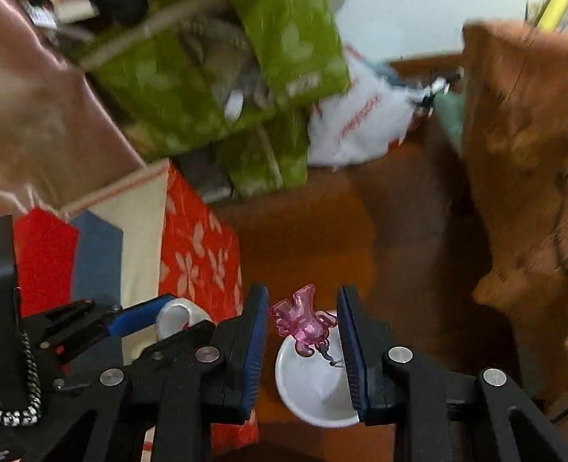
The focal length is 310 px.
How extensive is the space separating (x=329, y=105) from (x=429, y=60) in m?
0.48

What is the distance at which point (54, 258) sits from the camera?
1.138ft

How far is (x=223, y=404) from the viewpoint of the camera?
0.07 metres

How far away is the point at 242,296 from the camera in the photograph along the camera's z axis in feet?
2.40

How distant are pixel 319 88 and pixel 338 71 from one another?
0.04 m

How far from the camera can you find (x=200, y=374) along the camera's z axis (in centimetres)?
7.1

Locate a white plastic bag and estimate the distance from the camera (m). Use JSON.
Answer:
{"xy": [358, 120], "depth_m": 0.730}

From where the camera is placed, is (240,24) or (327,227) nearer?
(240,24)

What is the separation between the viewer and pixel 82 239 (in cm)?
40.1

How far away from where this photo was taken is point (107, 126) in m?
0.49

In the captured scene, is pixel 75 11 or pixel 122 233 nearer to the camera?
pixel 75 11

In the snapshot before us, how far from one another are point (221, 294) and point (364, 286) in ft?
1.01

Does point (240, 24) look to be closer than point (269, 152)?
Yes

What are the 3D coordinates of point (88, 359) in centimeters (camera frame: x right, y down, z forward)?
(-25.0, 16.5, 32.1)

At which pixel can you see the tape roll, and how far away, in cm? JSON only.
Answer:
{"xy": [177, 317], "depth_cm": 20.4}

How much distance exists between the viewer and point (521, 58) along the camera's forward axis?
0.25 m

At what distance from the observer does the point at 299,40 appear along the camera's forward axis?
0.41 m

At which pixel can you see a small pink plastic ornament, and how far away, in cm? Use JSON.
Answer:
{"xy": [302, 325], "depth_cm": 12.2}

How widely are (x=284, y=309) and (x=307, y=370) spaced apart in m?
0.53

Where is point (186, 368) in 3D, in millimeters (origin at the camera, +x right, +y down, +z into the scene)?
(-25, 35, 72)
